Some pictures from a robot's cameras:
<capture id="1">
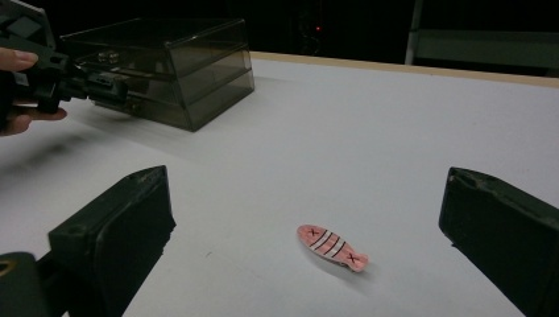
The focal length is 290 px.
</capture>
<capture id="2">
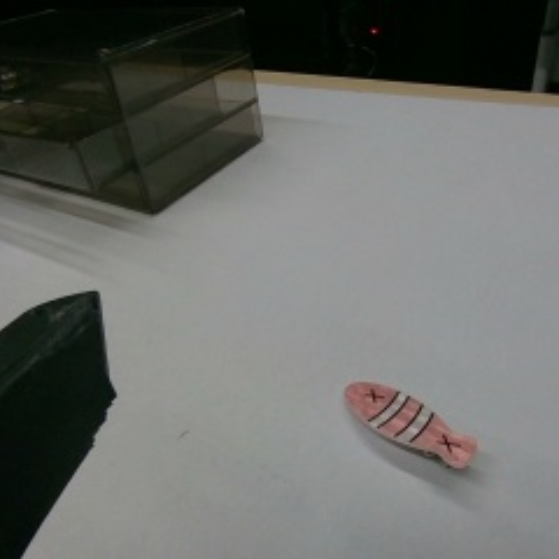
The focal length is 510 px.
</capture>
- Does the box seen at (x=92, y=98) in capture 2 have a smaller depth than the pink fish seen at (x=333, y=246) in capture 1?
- no
